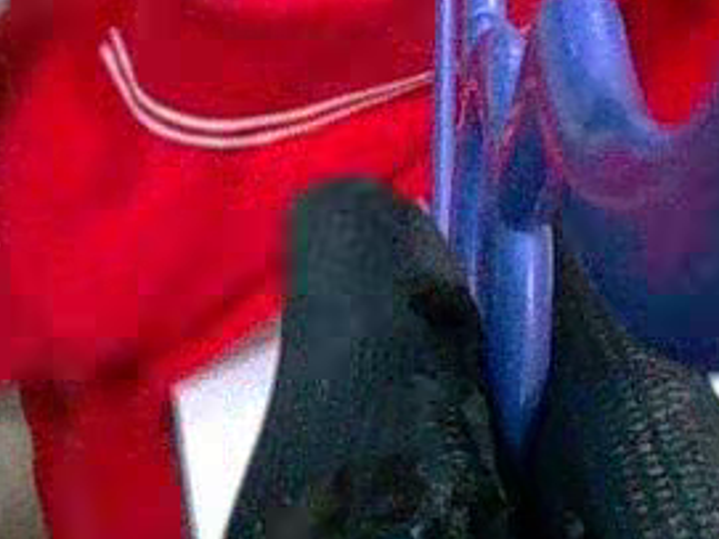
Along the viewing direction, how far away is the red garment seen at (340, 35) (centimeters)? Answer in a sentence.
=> The camera sees the red garment seen at (340, 35) at a depth of 21.8 cm.
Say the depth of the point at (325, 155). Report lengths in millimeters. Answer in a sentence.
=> In camera coordinates, the point at (325, 155) has a depth of 244 mm.
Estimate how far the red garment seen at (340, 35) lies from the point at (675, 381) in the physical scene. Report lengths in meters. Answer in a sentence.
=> The 3D distance between the point at (675, 381) and the red garment seen at (340, 35) comes to 0.162 m.
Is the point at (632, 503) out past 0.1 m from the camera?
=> no
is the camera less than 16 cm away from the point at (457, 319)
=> yes
